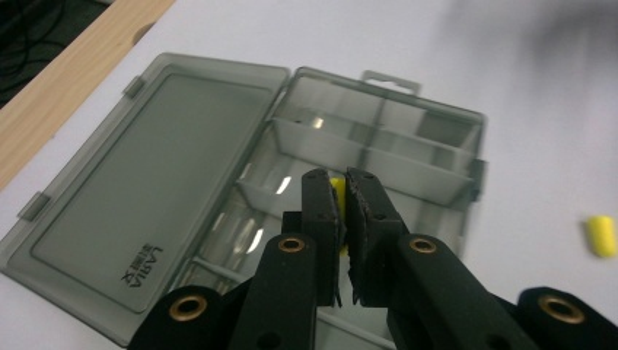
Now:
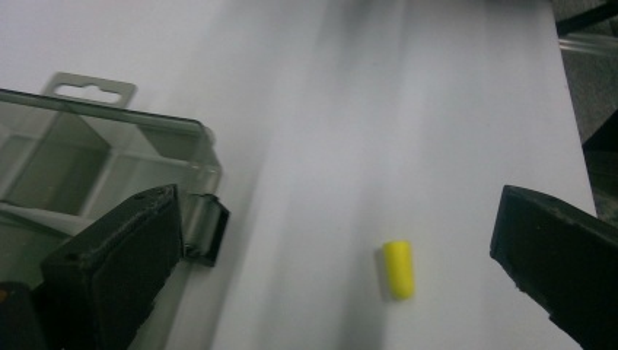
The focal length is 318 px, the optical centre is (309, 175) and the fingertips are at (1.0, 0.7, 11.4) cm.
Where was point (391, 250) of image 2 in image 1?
[596, 223]
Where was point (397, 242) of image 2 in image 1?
[604, 217]
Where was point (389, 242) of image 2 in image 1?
[594, 218]
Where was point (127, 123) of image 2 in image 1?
[422, 109]
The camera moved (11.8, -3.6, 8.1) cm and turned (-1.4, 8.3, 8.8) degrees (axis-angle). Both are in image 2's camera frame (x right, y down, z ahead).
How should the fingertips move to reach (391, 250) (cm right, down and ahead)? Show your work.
In image 1: (596, 223)
Lens distortion: small
Corrected for the turn = (596, 223) rotated by (1.4, -8.3, -8.8) degrees = (524, 174)
Disparity in x = 524 − 391 = 133 px
Pixels from centre = 524 − 309 = 215 px
Depth = (focal length × move right − pixels from centre × move ahead) ÷ disparity = (318 × 11.8 − 215 × 8.1) ÷ 133 = (3752.4 − 1741.5) ÷ 133 = 2010.9 ÷ 133 = 15.1 cm
Right of the camera = (x − centre x) × depth ÷ focal length = (391 − 309) × 15.1 ÷ 318 = 3.9 cm
Down from the camera = (y − centre y) × depth ÷ focal length = (250 − 175) × 15.1 ÷ 318 = 3.6 cm
From the fingertips = (right, down, depth) − fingertips = (3.9, 3.6, 15.1) − (1.0, 0.7, 11.4) = (2.9, 2.9, 3.7) cm
Would the fingertips close on that exact spot? no
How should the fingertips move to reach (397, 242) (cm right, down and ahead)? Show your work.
In image 1: (604, 217)
Lens distortion: small
Corrected for the turn = (604, 217) rotated by (1.4, -8.3, -8.8) degrees = (530, 168)
Disparity in x = 530 − 397 = 133 px
Pixels from centre = 530 − 309 = 221 px
Depth = (focal length × move right − pixels from centre × move ahead) ÷ disparity = (318 × 11.8 − 221 × 8.1) ÷ 133 = (3752.4 − 1790.1) ÷ 133 = 1962.3 ÷ 133 = 14.8 cm
Right of the camera = (x − centre x) × depth ÷ focal length = (397 − 309) × 14.8 ÷ 318 = 4.1 cm
Down from the camera = (y − centre y) × depth ÷ focal length = (242 − 175) × 14.8 ÷ 318 = 3.1 cm
From the fingertips = (right, down, depth) − fingertips = (4.1, 3.1, 14.8) − (1.0, 0.7, 11.4) = (3.1, 2.4, 3.4) cm
Would the fingertips close on that exact spot? no
